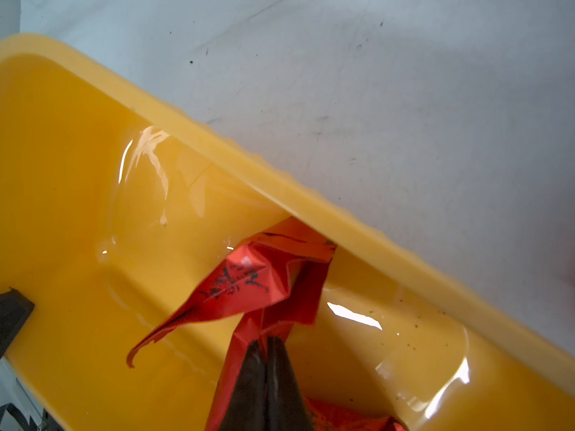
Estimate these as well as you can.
| point-to-point distance the spot at pixel (446, 390)–the spot at pixel (67, 24) (millimetres) | 383 |
| the spot at pixel (67, 24) z-depth (millimetres) | 208 |
| the spot at pixel (177, 279) distance to camera (millimetres) | 164 |
